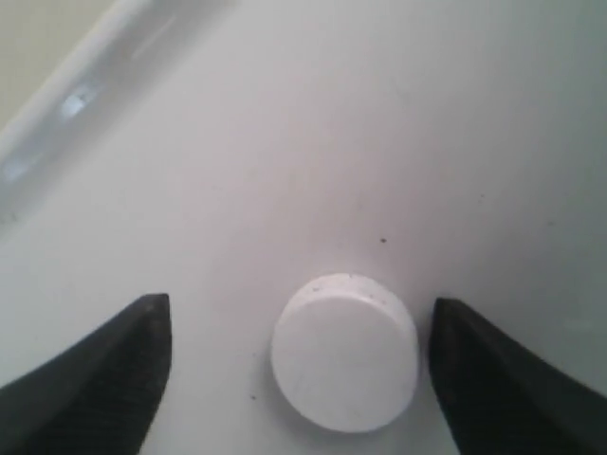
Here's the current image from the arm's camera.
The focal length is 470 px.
**find the forward offset of the white tray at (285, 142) from the fingertips along the gripper's pointing direction
[cm] Format: JSON**
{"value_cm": 2.9}

**Tell me the horizontal and vertical moves to align the end effector with the white bottle cap. [cm] Format: JSON Positive means right and down.**
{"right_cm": 1.0, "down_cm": 1.0}

**Lateral offset, tool tip to the white tray, in cm? Format: JSON Use signs: + is right.**
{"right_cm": -0.6}

**In this wrist-cam shot, should you move up or down to point straight at the white tray? Format: JSON**
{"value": "up"}

